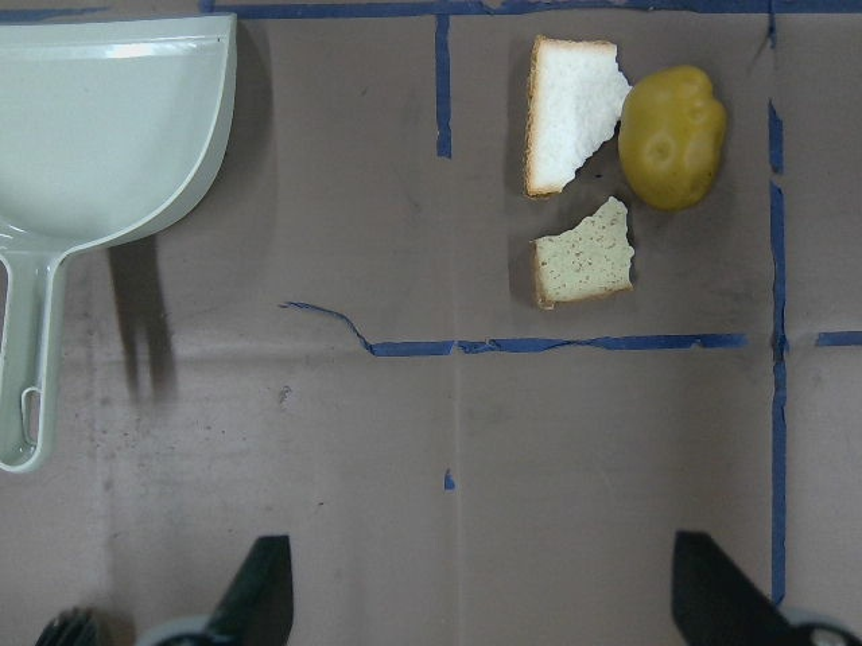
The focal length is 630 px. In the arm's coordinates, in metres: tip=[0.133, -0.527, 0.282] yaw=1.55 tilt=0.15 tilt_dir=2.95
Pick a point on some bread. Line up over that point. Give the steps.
Bread: pixel (579, 88)
Going straight down, the gripper lands at: (442, 419)
Offset right in the picture ≈ 0.095 m
Offset up in the picture ≈ 0.225 m
Picture right, in the arm's axes = (cos(yaw), sin(yaw)) = (cos(1.55), sin(1.55)) = (0.021, 1.000)
Picture up, in the arm's axes = (-sin(yaw), cos(yaw)) = (-1.000, 0.021)
Move = offset right × picture right + offset up × picture up = 0.095 × (0.021, 1.000) + 0.225 × (-1.000, 0.021) = (-0.223, 0.100) m
Target = tip + move = (0.133, -0.527) + (-0.223, 0.100) = (-0.090, -0.427) m
Distance to move = √((-0.223)² + 0.100²) = 0.244 m
Lined up already (within 0.02 m)? 0.244 ≥ 0.02, so no
